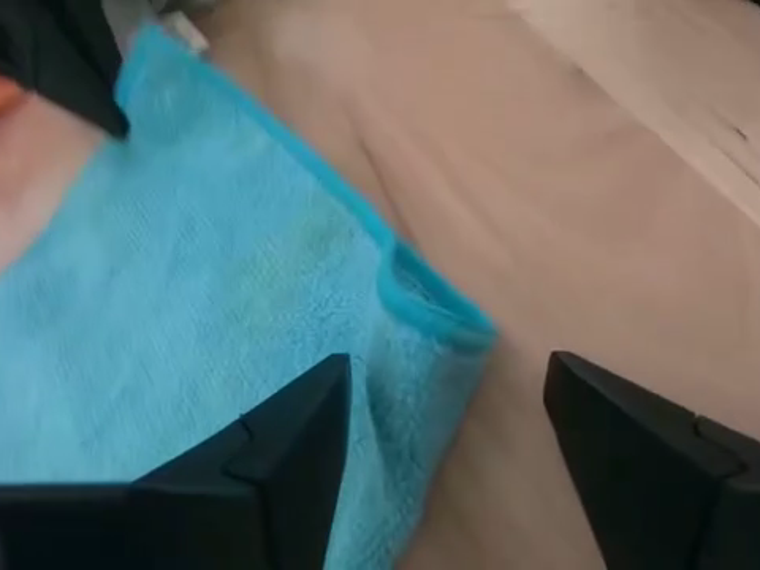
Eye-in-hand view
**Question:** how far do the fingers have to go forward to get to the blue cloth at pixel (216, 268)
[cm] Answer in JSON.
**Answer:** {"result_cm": 4.4}

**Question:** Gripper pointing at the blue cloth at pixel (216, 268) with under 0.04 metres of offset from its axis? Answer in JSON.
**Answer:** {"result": false}

